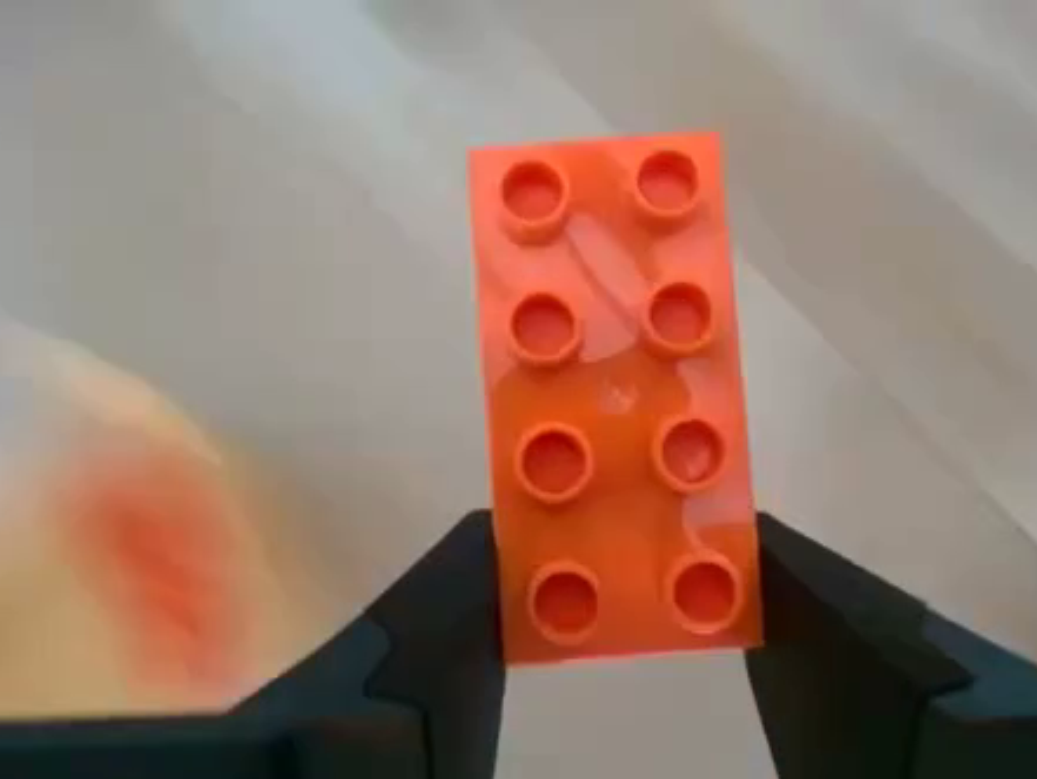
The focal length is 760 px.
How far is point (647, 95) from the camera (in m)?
0.211
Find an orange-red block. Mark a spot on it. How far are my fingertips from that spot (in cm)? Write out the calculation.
Where the fingertips would meet: at (629, 544), depth ≈ 10.9 cm
Orange-red block: at (621, 375), depth ≈ 9.3 cm
Ahead = object depth - fingertip depth = 9.3 - 10.9 = -1.6 cm
Right of the fingertips ≈ -0.2 cm
Down from the fingertips ≈ -2.3 cm
Distance = sqrt(ahead^2 + right^2 + down^2) = sqrt((-1.6)^2 + (-0.2)^2 + (-2.3)^2) = 2.8 cm
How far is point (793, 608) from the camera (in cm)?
8.4
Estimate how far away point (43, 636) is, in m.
0.207
